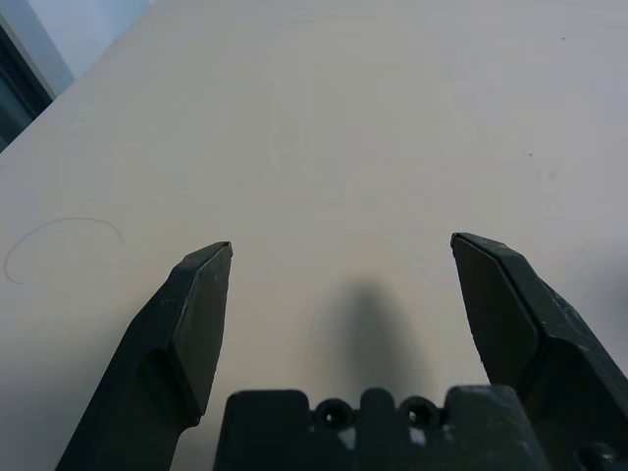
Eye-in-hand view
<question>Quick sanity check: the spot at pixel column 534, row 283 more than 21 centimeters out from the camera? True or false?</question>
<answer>false</answer>
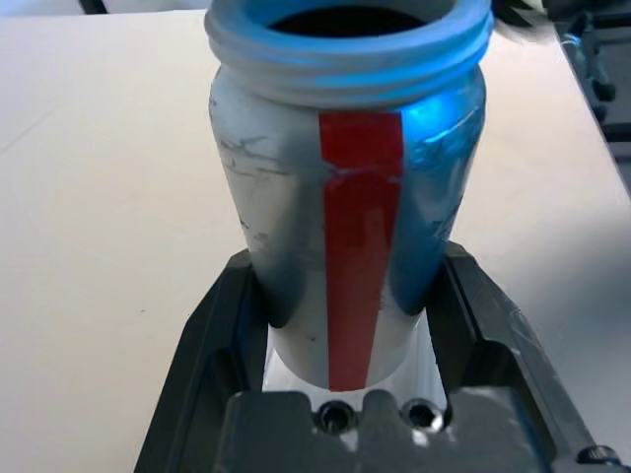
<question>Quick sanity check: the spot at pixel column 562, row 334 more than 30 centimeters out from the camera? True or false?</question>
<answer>false</answer>
